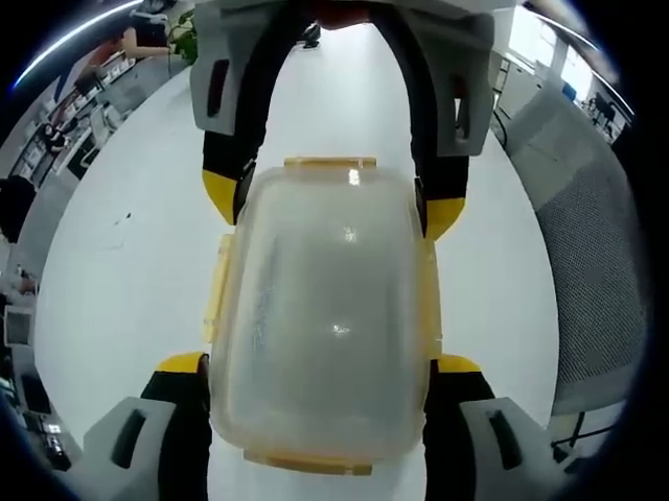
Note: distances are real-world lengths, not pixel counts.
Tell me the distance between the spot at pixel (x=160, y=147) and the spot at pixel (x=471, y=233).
0.532m
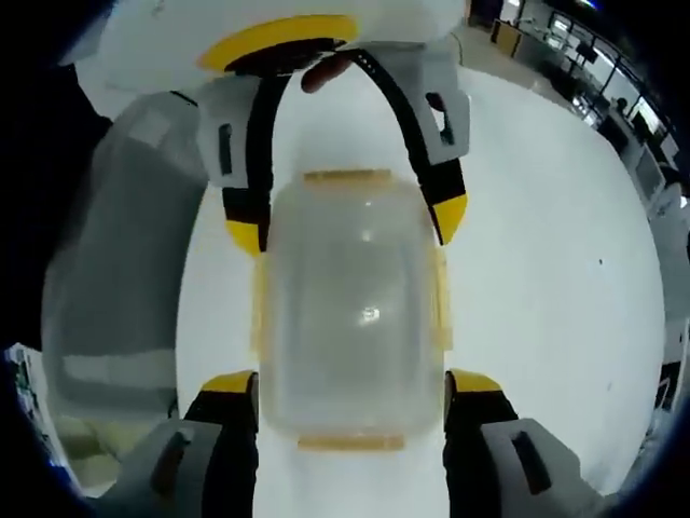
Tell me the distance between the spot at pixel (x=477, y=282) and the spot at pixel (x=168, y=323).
0.350m
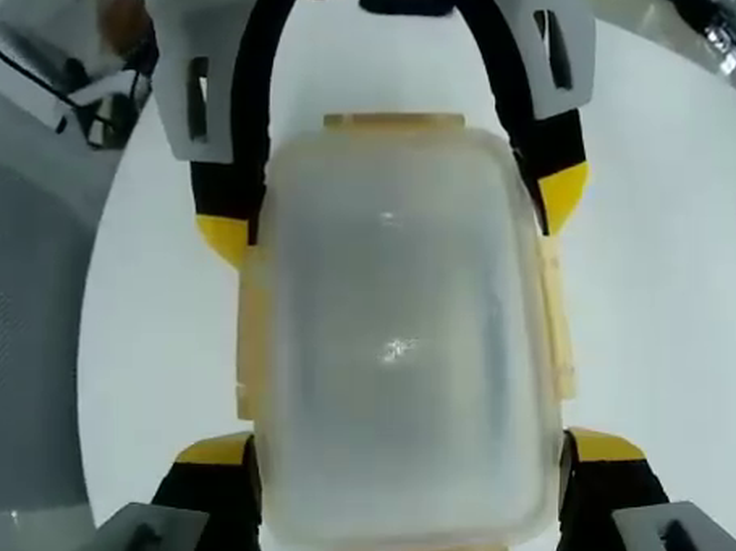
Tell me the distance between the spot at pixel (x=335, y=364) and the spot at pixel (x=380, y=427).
0.036m
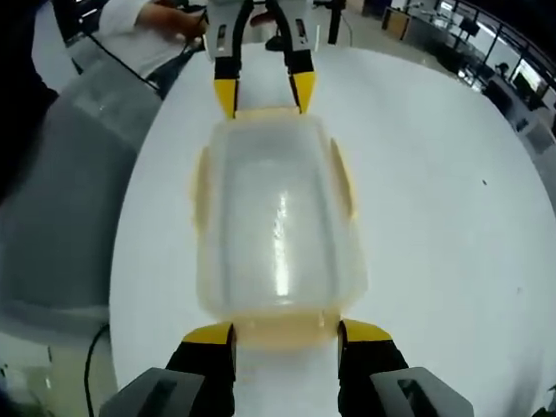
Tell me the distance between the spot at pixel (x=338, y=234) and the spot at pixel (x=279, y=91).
0.267m
